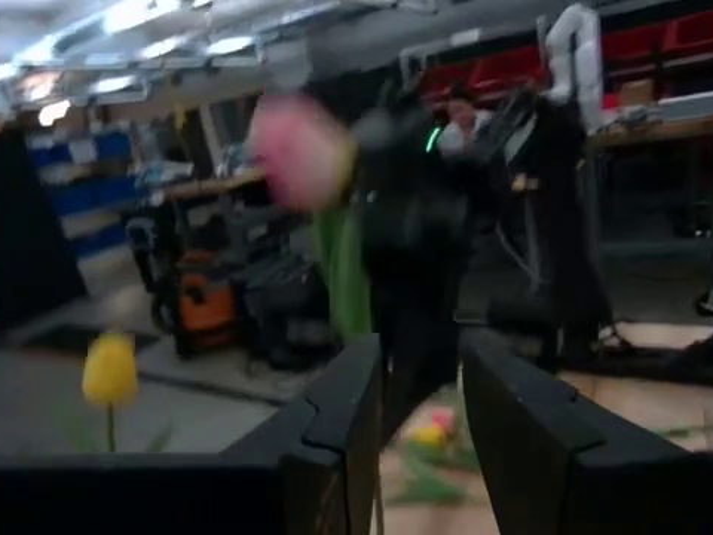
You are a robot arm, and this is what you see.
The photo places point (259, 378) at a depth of 2.76 metres.
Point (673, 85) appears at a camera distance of 3.31 metres.
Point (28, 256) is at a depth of 4.49 metres.
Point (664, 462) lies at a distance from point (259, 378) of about 2.84 metres.
